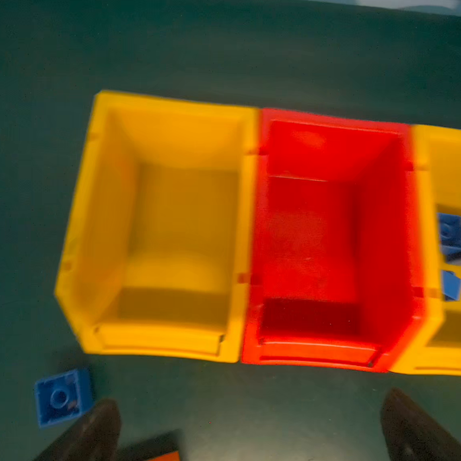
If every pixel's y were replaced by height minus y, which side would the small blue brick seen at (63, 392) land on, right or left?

left

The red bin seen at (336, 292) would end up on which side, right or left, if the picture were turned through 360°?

right

